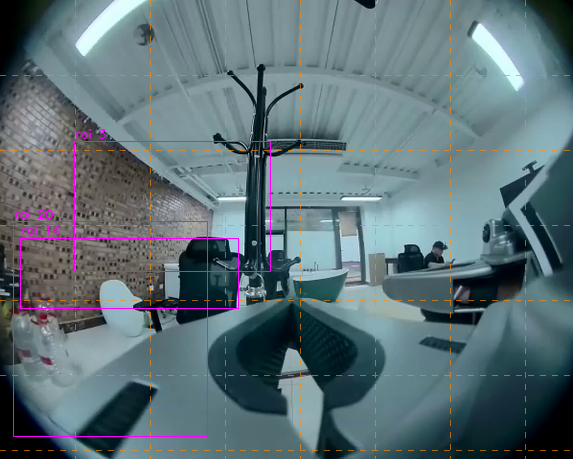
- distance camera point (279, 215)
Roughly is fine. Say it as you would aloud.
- nine hundred fifty-three centimetres
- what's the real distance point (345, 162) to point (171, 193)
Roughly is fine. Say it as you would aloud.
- seven hundred forty-seven centimetres
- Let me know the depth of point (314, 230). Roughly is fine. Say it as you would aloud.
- nine hundred forty centimetres
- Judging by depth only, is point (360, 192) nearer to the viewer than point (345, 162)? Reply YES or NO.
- NO
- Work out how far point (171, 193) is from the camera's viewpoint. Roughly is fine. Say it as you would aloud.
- five hundred ten centimetres
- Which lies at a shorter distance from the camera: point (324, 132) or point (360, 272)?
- point (324, 132)
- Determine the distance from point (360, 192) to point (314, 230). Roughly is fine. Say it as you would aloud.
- three hundred eighty-eight centimetres
